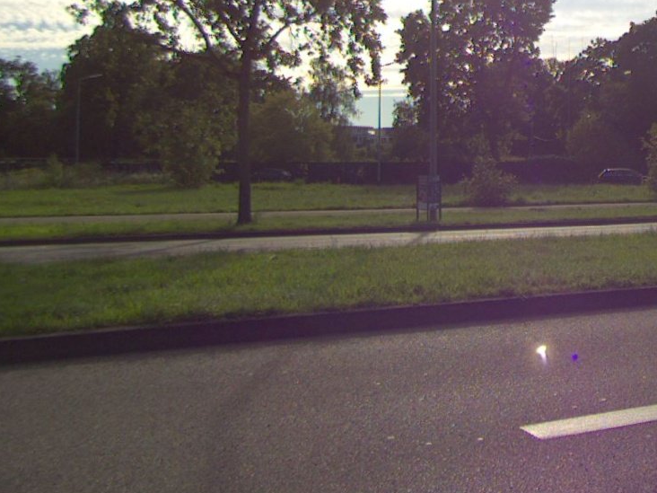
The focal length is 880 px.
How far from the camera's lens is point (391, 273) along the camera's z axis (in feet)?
27.6

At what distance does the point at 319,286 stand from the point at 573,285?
7.63 feet

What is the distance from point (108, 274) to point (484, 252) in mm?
4137

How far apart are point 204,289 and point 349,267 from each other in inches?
69.2

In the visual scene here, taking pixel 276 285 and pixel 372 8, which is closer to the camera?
pixel 276 285

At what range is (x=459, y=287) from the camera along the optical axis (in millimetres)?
8078

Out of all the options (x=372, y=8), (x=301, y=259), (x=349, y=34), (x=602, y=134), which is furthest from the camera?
(x=602, y=134)

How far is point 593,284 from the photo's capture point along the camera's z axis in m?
8.29

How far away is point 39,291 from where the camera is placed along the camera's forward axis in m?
8.20

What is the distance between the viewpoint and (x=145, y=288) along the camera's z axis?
8.00 metres

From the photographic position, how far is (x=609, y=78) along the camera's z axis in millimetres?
75030

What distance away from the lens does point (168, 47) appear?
23822mm

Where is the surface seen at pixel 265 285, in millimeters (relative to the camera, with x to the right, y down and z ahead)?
(-525, 317, 8224)

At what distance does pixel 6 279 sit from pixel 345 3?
49.9ft

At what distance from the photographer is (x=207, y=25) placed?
75.2ft

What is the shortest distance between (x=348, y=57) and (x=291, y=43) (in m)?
1.48

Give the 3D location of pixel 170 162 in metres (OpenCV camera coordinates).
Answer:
(-9.87, -5.31, 60.90)

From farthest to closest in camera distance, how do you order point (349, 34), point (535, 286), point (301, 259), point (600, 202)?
point (600, 202) → point (349, 34) → point (301, 259) → point (535, 286)

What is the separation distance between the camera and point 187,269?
9405 mm

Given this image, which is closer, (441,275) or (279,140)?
(441,275)

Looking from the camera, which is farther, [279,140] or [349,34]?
[279,140]

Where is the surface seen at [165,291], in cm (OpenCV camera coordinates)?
(-132, 34, 809)

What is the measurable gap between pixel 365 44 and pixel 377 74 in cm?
78
